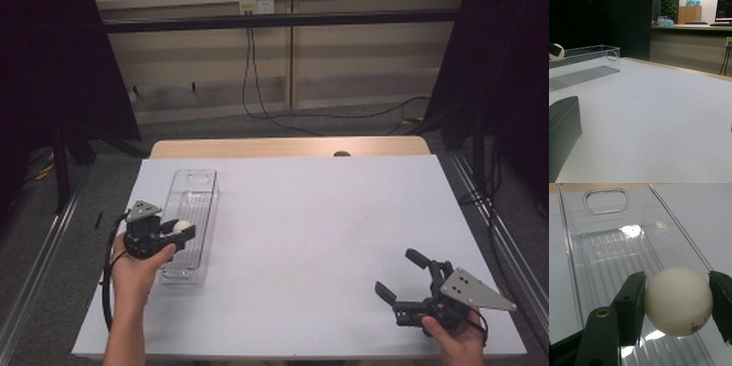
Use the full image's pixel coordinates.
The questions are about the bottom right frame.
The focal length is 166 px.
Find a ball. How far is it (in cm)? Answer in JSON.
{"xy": [679, 300], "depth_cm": 7.6}
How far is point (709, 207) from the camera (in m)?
0.319
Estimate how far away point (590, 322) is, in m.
0.062
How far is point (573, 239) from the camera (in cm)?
22.3
